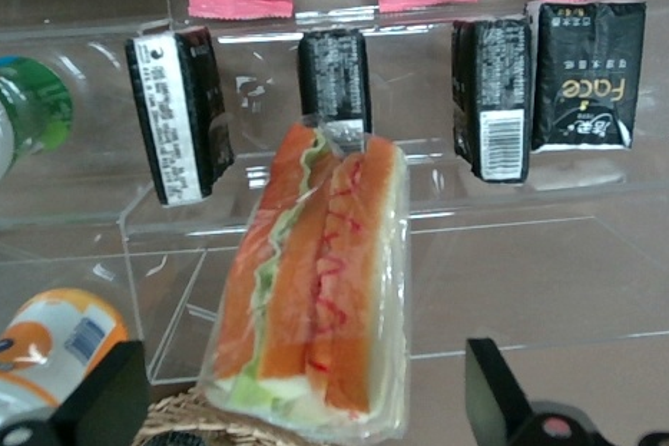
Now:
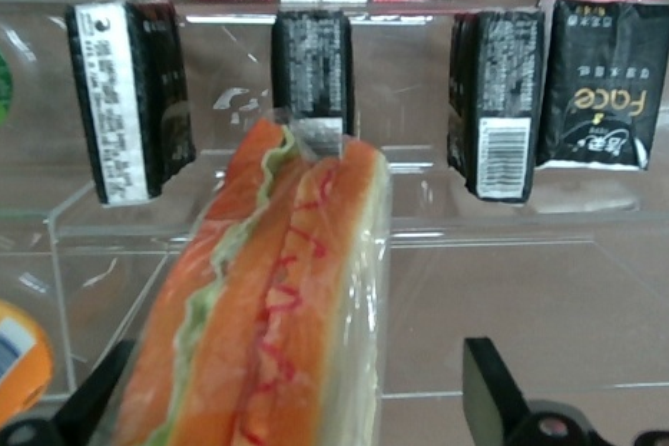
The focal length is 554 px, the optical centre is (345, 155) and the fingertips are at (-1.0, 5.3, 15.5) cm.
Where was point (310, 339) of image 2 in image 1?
[355, 294]
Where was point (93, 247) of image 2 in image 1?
[153, 242]
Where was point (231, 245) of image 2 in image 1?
[284, 228]
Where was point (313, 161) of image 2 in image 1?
[341, 156]
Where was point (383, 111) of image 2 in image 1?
[395, 108]
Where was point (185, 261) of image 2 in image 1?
[248, 242]
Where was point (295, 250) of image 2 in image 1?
[336, 228]
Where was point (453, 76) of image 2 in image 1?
[455, 76]
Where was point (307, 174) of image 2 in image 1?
[338, 167]
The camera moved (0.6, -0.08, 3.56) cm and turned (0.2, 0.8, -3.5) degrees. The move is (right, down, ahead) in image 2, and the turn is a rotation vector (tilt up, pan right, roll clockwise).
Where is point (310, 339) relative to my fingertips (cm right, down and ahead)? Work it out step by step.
In image 1: (355, 294)
Lens distortion: small
Corrected for the turn = (355, 294) rotated by (-0.2, -0.8, 3.5) degrees = (339, 296)
Parallax in y = 296 - 339 = -43 px
Pixels from centre = 296 - 155 = 141 px
Depth = (focal length × move down - pixels from centre × move ahead) / parallax = (554 × (-0.08) - 141 × 3.56) / (-43) = (-44.32 - 501.96) / (-43) = -546.28 / (-43) = 12.7 cm
Right of the camera = (x - centre x) × depth / focal length = (310 - 345) × 12.7 / 554 = -0.8 cm
Down from the camera = (y - centre y) × depth / focal length = (339 - 155) × 12.7 / 554 = 4.2 cm
From the fingertips = (right, down, depth) - fingertips = (-0.8, 4.2, 12.7) - (-1.0, 5.3, 15.5) = (0.2, -1.1, -2.8) cm
Between the fingers? maybe
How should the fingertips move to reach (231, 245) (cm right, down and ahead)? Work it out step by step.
In image 1: (284, 228)
Lens distortion: small
Corrected for the turn = (284, 228) rotated by (-0.2, -0.8, 3.5) degrees = (272, 226)
Parallax in x = 272 - 231 = 41 px
Pixels from centre = 272 - 345 = -73 px
Depth = (focal length × move right - pixels from centre × move ahead) / parallax = (554 × 0.6 - (-73) × 3.56) / 41 = (332.4 - (-259.88)) / 41 = 592.28 / 41 = 14.4 cm
Right of the camera = (x - centre x) × depth / focal length = (231 - 345) × 14.4 / 554 = -3.0 cm
Down from the camera = (y - centre y) × depth / focal length = (245 - 155) × 14.4 / 554 = 2.3 cm
From the fingertips = (right, down, depth) - fingertips = (-3.0, 2.3, 14.4) - (-1.0, 5.3, 15.5) = (-2.0, -3.0, -1.1) cm
Between the fingers? no
